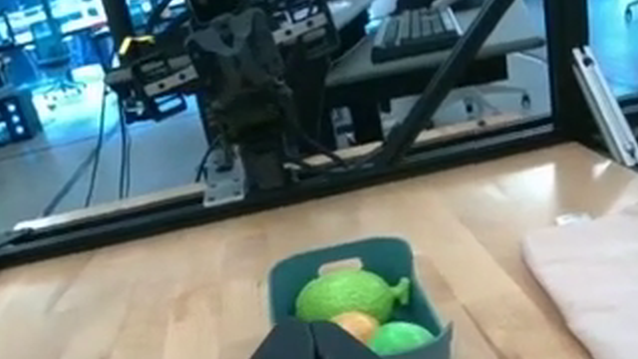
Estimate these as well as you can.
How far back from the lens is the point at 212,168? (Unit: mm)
I'd estimate 875 millimetres.
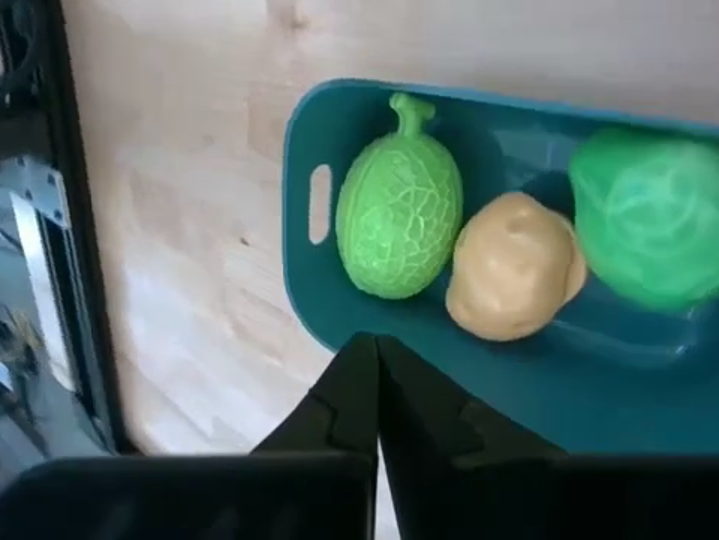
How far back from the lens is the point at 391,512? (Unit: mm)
I'd estimate 303 millimetres.
